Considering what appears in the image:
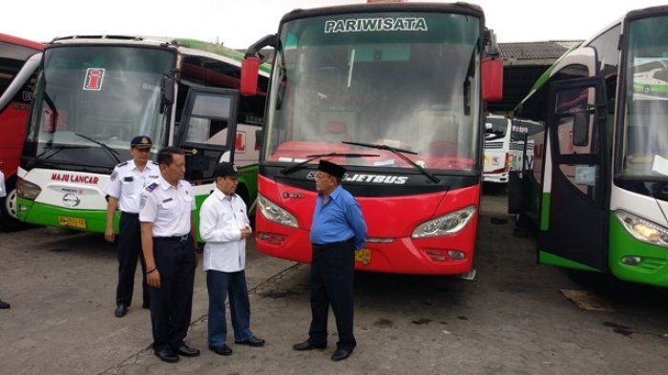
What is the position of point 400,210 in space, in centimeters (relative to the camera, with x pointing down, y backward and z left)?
(21, -459, -61)

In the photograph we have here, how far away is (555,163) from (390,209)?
2.43 meters

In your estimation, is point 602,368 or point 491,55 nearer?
point 602,368

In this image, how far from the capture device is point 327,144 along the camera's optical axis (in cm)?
508

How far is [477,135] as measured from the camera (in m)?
4.91

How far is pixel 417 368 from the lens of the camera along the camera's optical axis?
3779 mm

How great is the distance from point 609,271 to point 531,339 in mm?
1064

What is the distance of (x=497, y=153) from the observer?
58.1 ft

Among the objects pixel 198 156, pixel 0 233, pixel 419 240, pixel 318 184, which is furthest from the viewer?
pixel 0 233

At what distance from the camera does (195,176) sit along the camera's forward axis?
7.14 metres

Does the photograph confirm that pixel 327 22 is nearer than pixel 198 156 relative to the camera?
Yes

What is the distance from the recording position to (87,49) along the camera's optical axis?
7.05 metres

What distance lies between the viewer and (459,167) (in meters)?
4.77

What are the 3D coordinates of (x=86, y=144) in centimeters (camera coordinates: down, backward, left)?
(-58, -677, 334)

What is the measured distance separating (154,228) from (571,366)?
3359mm

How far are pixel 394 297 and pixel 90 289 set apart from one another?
340 centimetres

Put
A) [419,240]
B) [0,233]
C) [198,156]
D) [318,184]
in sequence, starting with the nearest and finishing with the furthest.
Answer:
1. [318,184]
2. [419,240]
3. [198,156]
4. [0,233]

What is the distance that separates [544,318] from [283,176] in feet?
9.88

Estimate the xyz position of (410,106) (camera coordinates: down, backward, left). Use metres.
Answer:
(-0.81, -5.04, -0.77)

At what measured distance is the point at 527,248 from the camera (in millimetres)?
9023

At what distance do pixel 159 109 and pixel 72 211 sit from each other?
178 centimetres

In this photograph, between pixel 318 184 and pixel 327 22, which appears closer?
pixel 318 184

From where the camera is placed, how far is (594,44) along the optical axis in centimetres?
568
